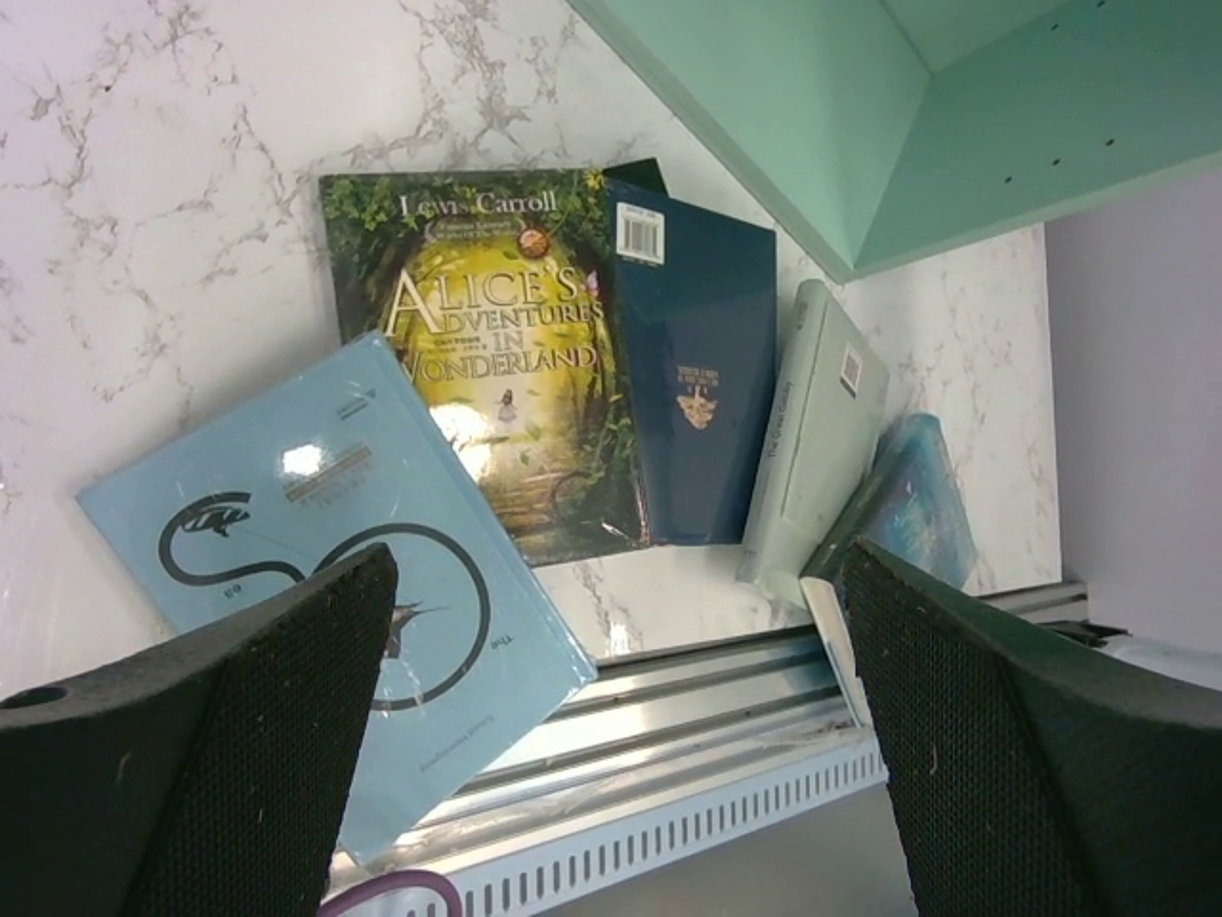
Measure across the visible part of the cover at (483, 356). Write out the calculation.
Actual span ≈ 18.8 cm
Opposite edges: (461, 173), (503, 523)
Span in the image = √((503 − 461)² + (523 − 173)²) = 353 px
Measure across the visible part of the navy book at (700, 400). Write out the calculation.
Actual span ≈ 21.6 cm
Opposite edges: (690, 204), (709, 544)
Span in the image = √((709 − 690)² + (544 − 204)²) = 341 px
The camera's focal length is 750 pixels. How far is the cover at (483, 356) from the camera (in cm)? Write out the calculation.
Distance = focal length × actual span ÷ span in the image = 750 × 18.8 ÷ 353 = 39.9 cm
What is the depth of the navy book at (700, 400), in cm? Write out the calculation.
Distance = focal length × actual span ÷ span in the image = 750 × 21.6 ÷ 341 = 47.5 cm
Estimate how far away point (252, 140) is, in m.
0.370
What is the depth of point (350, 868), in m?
0.375
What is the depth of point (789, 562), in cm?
49.9
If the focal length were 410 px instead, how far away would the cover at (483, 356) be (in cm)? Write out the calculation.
Distance = focal length × actual span ÷ span in the image = 410 × 18.8 ÷ 353 = 21.8 cm
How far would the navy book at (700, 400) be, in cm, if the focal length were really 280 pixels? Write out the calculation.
Distance = focal length × actual span ÷ span in the image = 280 × 21.6 ÷ 341 = 17.7 cm
